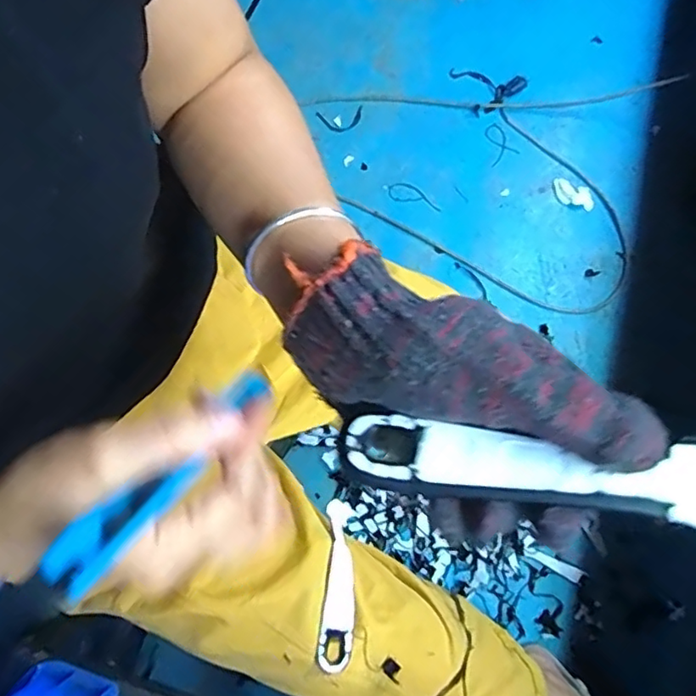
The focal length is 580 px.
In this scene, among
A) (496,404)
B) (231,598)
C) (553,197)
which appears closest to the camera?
(496,404)

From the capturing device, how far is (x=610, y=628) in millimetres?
980

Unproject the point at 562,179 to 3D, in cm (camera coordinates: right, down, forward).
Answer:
(43.4, -34.1, 117.6)

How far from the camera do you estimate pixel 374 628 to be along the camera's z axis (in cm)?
46.4

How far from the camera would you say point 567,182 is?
117.4cm

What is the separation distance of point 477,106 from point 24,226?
3.828ft

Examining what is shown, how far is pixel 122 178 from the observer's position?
25.2 centimetres

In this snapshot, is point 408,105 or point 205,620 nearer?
point 205,620

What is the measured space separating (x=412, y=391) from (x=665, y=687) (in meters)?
0.983

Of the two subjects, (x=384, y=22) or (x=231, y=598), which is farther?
(x=384, y=22)

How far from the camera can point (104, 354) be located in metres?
0.341

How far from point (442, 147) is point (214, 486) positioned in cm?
112.4

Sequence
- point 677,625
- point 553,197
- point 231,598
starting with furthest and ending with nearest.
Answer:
point 553,197 → point 677,625 → point 231,598

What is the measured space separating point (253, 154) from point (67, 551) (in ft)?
0.665

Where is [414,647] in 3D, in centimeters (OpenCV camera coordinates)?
(5.4, 24.1, 46.9)

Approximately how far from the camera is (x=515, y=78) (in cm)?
122.3

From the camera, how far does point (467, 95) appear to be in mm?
1230

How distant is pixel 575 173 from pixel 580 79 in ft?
0.753

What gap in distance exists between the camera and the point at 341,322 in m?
0.237

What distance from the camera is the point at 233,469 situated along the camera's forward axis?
0.243 meters

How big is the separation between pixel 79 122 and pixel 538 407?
201mm

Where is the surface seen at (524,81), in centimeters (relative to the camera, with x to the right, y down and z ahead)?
(36.9, -55.7, 121.3)
